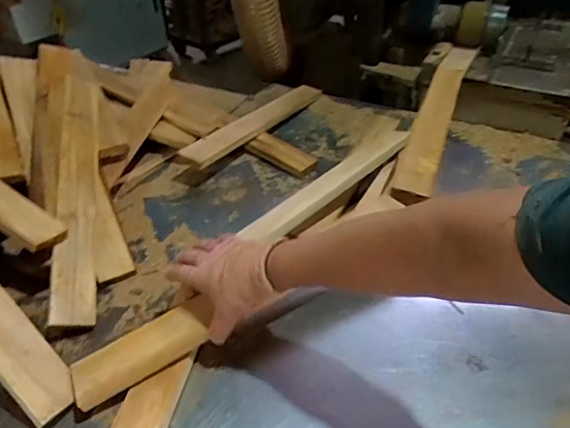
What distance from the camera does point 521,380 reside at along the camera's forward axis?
0.575m

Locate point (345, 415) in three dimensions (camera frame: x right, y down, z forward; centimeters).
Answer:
(7.4, 24.6, 53.5)

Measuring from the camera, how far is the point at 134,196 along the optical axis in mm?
913

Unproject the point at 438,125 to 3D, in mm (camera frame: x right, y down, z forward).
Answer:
(390, -223, 1110)

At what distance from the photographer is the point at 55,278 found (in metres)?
0.641

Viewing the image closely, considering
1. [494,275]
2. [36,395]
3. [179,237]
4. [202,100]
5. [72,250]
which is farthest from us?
[202,100]

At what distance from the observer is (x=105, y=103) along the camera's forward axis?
3.078 feet

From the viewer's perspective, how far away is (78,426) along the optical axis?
531 mm

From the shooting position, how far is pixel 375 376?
0.577 metres

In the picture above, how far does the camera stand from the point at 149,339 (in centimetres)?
56.7

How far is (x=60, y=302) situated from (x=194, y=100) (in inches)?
26.38

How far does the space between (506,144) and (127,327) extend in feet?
3.068

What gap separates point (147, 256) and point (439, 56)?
94.1 cm

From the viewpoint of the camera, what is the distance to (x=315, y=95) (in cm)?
129.1

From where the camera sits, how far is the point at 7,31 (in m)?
2.070

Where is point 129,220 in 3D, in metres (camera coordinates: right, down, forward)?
(-0.294, 0.013, 0.827)

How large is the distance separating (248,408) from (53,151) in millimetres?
568

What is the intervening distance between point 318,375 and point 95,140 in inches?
23.39

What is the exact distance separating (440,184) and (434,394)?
521mm

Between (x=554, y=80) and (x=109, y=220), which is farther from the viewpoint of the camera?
(x=554, y=80)

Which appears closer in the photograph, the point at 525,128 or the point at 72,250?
the point at 72,250

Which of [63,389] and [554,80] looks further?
[554,80]

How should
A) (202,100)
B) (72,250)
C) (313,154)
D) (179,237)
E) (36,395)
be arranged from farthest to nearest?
(202,100) → (313,154) → (179,237) → (72,250) → (36,395)
